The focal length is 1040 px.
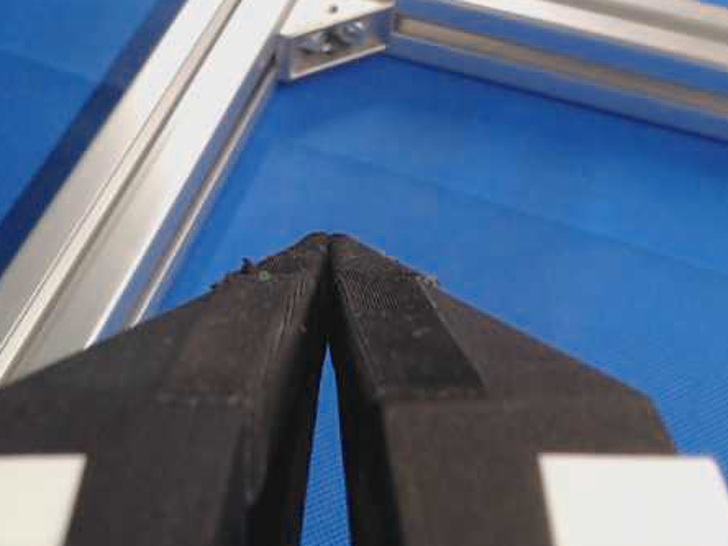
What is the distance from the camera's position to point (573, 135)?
1.112 ft

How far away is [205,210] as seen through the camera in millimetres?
302

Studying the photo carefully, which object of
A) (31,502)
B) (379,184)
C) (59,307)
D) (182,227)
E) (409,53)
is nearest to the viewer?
(31,502)

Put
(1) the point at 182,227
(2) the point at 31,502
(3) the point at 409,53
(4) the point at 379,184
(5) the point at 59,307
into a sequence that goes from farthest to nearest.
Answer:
(3) the point at 409,53, (4) the point at 379,184, (1) the point at 182,227, (5) the point at 59,307, (2) the point at 31,502

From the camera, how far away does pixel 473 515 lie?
0.214 feet

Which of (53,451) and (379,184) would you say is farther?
(379,184)

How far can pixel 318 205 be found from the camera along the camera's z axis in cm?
31.1

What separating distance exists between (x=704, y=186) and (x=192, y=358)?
0.27 m

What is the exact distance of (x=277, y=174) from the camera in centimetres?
31.8

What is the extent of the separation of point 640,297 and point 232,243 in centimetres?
11.7

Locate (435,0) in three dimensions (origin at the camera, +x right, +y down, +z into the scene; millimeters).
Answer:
(23, -88, 334)

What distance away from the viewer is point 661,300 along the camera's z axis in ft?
0.98

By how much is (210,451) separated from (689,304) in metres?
0.25

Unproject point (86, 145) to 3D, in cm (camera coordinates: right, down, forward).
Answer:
(-8.6, -4.0, 31.9)

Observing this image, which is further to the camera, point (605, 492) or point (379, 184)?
point (379, 184)

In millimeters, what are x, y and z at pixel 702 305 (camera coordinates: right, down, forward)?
(96, 9, 301)

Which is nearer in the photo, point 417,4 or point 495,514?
point 495,514

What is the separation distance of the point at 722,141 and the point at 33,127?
221 mm

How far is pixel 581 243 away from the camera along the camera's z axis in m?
0.31

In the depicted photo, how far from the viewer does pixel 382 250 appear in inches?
11.94

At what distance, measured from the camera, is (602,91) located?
339mm

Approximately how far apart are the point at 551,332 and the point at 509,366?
0.21 meters
